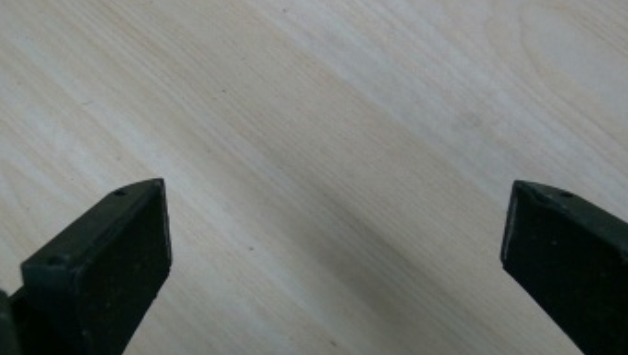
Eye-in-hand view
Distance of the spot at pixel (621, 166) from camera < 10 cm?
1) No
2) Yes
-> 1) No
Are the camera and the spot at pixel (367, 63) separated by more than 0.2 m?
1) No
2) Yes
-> 1) No
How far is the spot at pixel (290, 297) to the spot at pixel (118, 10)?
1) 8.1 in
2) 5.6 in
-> 2) 5.6 in
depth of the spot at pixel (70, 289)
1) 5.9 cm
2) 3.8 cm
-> 1) 5.9 cm
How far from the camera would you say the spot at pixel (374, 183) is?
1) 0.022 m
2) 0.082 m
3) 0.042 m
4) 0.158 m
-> 4) 0.158 m
